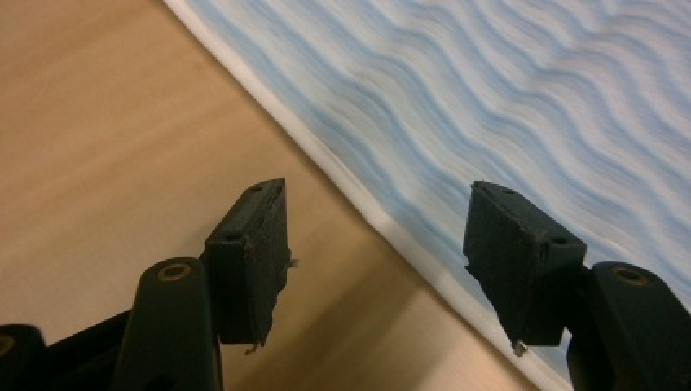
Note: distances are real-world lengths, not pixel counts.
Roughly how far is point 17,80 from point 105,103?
0.115 ft

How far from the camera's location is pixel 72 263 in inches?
4.50

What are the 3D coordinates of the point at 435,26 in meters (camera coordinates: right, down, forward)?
(0.042, -0.079, 0.165)

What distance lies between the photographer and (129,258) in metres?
0.116

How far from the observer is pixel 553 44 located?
16.6 centimetres

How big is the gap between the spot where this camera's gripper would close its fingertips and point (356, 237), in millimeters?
16

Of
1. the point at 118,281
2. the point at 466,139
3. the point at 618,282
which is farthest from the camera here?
the point at 466,139

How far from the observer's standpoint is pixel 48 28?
0.145 m

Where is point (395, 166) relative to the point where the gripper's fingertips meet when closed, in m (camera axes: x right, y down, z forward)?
(0.009, -0.019, 0.023)

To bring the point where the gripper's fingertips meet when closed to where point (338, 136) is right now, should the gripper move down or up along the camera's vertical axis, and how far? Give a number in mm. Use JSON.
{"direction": "up", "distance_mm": 31}

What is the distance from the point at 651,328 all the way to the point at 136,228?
5.37 inches

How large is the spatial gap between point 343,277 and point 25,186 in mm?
115

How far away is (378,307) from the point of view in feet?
0.391

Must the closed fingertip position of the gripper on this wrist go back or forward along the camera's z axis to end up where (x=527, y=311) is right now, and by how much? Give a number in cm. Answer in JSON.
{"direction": "back", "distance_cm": 3.9}

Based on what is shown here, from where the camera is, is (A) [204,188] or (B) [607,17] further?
(B) [607,17]

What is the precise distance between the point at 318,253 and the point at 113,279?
0.067m

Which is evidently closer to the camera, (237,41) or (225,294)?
(225,294)

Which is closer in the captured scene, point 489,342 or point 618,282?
point 618,282

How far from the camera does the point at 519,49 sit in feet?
0.535

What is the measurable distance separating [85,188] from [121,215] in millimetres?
17

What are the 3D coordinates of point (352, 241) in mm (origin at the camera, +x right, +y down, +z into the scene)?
(3, 16, 126)

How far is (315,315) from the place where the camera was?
116 mm

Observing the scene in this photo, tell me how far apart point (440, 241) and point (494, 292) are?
0.139 ft

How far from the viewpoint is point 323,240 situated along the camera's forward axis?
0.411 ft

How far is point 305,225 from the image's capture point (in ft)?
0.415

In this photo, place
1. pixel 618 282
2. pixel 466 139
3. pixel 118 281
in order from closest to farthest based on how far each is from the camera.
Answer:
pixel 618 282 → pixel 118 281 → pixel 466 139

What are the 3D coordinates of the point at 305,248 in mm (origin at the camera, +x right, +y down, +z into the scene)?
(-14, 18, 124)
